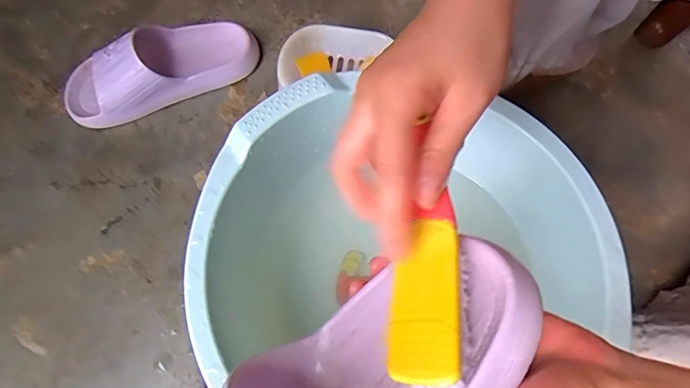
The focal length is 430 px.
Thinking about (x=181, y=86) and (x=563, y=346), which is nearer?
(x=563, y=346)

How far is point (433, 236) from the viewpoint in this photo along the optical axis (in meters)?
0.229

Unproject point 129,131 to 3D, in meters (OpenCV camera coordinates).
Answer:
(-0.285, -0.084, 0.576)

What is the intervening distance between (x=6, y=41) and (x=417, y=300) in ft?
2.371

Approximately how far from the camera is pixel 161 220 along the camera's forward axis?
532mm

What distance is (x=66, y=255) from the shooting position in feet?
1.700

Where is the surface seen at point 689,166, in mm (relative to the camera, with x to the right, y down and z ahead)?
(429, -34, 540)

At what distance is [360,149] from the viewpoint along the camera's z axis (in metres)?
0.242

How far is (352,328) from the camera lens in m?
0.244

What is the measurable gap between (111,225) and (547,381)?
50.2cm

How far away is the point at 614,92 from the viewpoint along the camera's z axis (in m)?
0.575

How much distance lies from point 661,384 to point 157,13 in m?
0.705

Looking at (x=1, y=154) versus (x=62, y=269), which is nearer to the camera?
(x=62, y=269)

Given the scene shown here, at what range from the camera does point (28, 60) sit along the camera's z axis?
0.617m

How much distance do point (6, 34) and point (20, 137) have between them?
7.09 inches

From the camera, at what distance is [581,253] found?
407mm

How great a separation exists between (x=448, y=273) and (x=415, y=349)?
40 millimetres

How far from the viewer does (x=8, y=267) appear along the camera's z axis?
516 millimetres

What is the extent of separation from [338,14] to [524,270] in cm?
51.2

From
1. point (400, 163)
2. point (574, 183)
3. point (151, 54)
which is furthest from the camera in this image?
point (151, 54)

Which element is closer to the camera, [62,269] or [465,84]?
[465,84]

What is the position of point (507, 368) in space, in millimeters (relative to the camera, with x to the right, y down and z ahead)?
(76, 82, 202)

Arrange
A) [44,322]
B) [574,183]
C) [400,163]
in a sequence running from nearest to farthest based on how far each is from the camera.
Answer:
[400,163] < [574,183] < [44,322]
